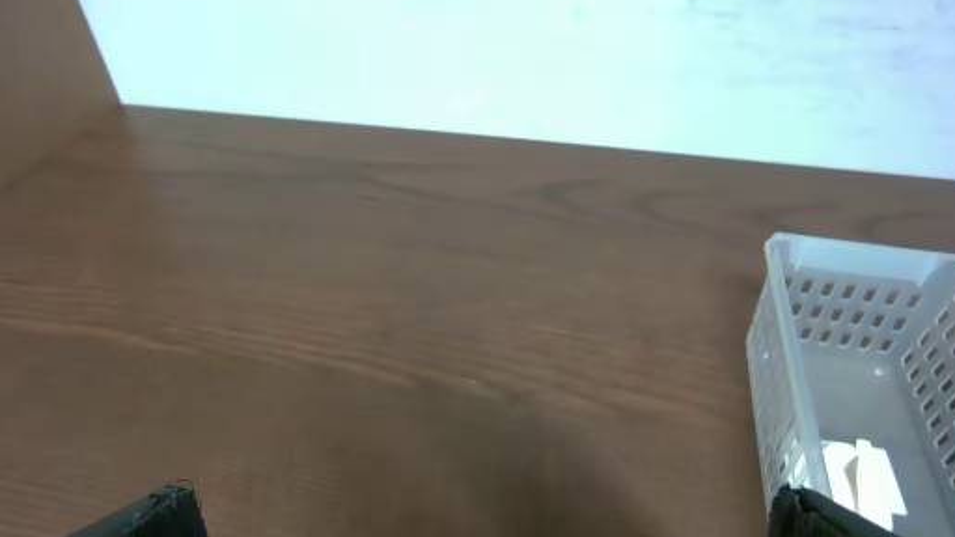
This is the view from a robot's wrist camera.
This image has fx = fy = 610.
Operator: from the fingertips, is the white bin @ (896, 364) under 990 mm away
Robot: yes
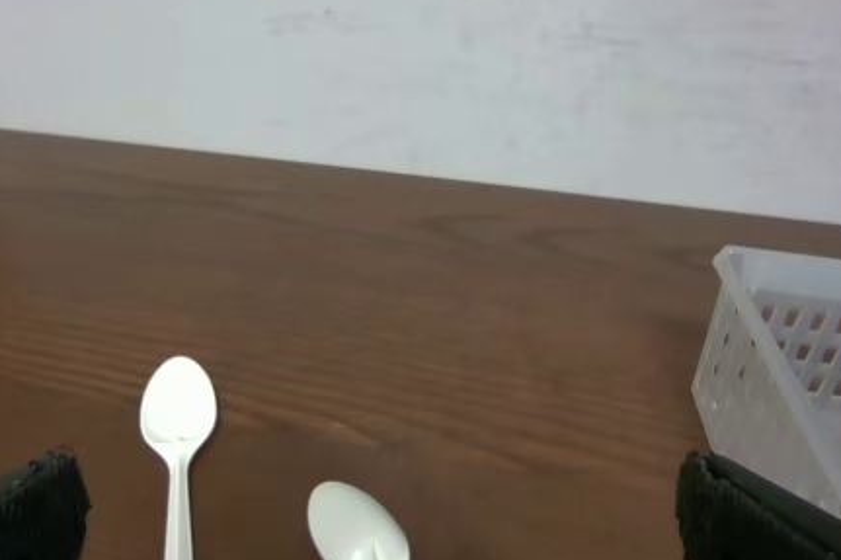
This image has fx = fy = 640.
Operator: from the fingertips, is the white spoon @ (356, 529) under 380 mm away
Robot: yes
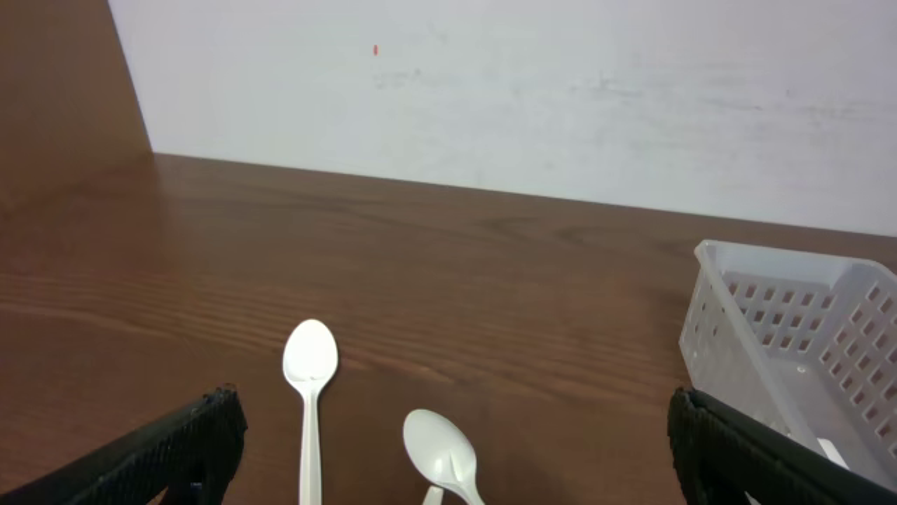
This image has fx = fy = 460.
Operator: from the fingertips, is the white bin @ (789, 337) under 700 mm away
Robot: yes
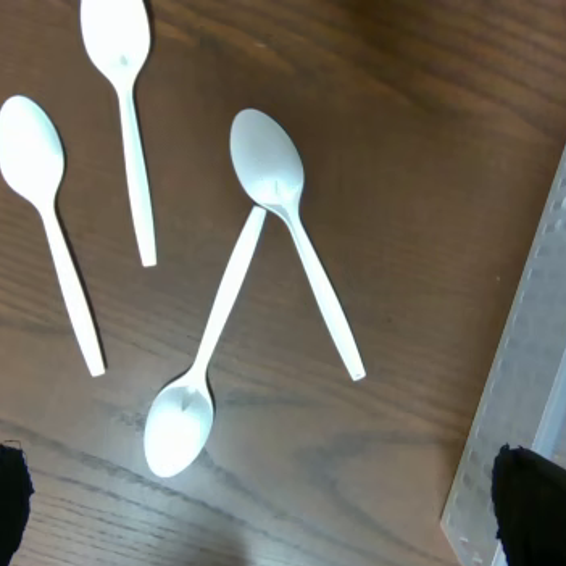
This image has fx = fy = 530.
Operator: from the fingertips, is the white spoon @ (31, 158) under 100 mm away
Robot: no
